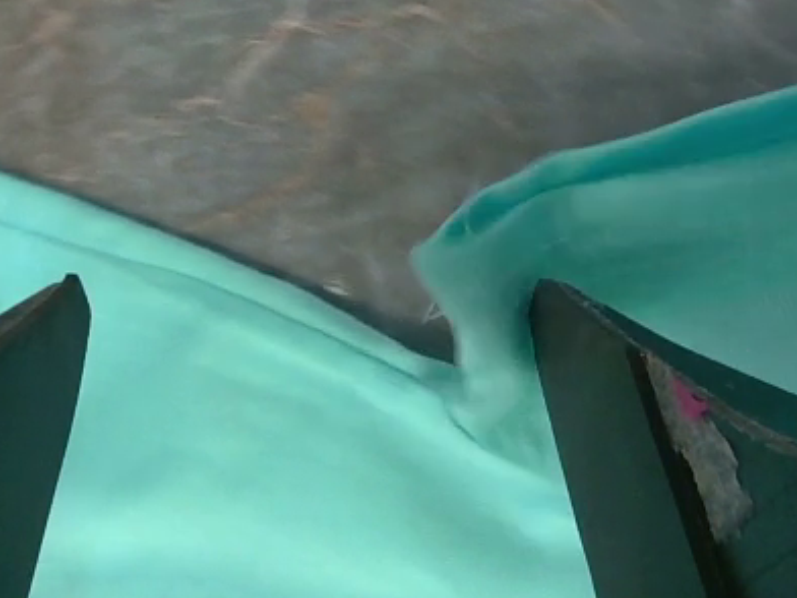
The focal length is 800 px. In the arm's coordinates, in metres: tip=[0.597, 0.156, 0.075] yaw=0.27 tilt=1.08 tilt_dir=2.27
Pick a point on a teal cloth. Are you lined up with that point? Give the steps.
Teal cloth: at (293, 495)
Going straight down, the gripper lands at: (434, 290)
Offset right in the image ~ -0.052 m
Offset up in the image ~ -0.059 m
Image right, in the arm's axes = (cos(yaw), sin(yaw)) = (cos(0.27), sin(0.27)) = (0.964, 0.267)
Image up, in the arm's axes = (-sin(yaw), cos(yaw)) = (-0.267, 0.964)
Move = offset right * image right + offset up * image up = -0.052 * (0.964, 0.267) + (-0.059) * (-0.267, 0.964) = (-0.034, -0.071) m
New position = tip + move = (0.597, 0.156) + (-0.034, -0.071) = (0.563, 0.085) m
Length of the move = sqrt((-0.034)**2 + (-0.071)**2) = 0.079 m
Lined up (within 0.02 m)? 0.079 >= 0.02, so no
